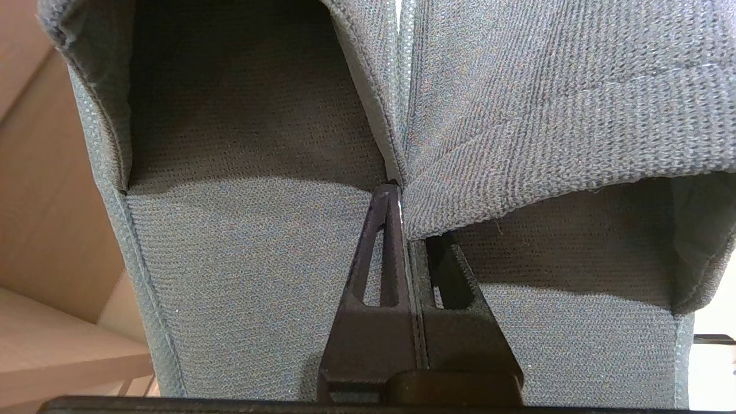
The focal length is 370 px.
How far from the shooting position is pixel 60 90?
0.688 m

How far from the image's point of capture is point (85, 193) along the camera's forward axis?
677 millimetres

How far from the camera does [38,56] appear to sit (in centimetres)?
69.4
